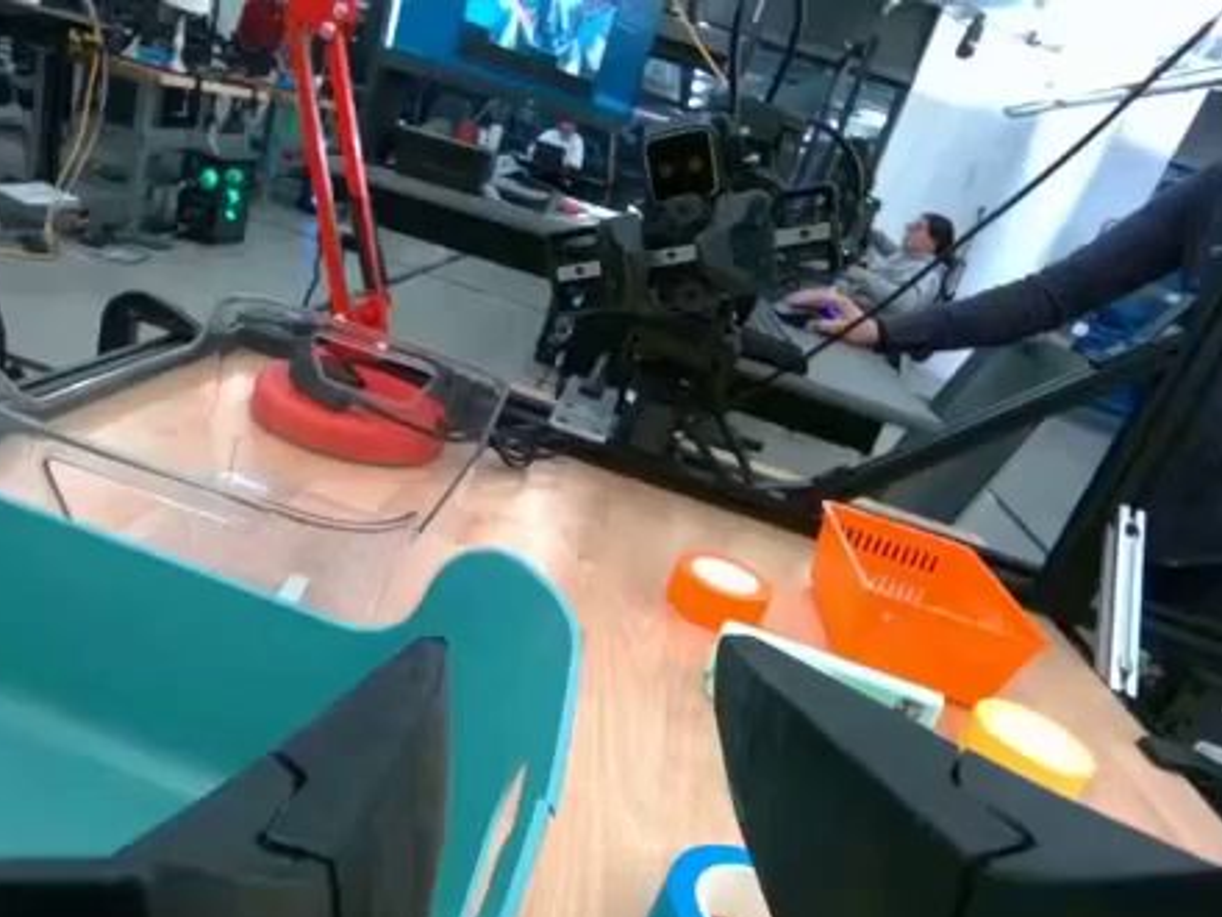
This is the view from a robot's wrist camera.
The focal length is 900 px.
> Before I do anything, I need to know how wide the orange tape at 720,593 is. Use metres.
Approximately 0.058 m.
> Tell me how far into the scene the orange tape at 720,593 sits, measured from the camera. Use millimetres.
About 530 mm.
